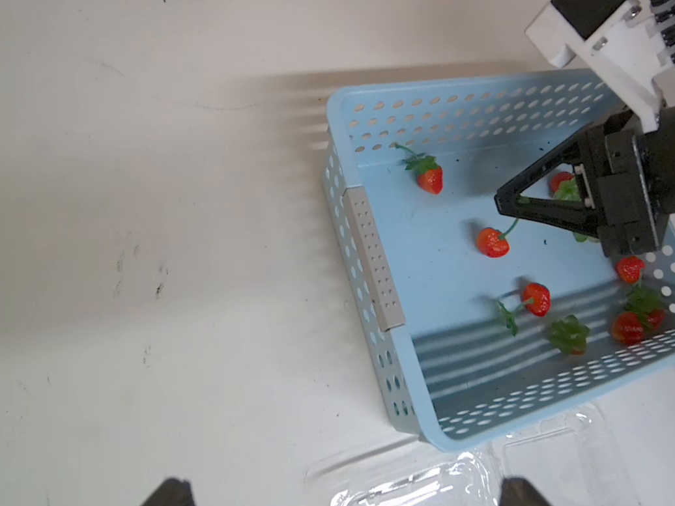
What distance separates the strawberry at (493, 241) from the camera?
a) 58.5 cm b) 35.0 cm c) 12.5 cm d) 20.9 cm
b

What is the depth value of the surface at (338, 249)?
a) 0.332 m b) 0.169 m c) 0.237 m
a

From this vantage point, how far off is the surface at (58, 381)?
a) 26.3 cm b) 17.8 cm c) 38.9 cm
a

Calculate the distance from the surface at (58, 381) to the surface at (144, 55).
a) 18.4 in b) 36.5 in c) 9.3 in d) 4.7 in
c

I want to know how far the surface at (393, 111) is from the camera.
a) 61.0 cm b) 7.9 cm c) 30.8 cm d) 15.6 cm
c

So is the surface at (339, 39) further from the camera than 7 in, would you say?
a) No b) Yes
b

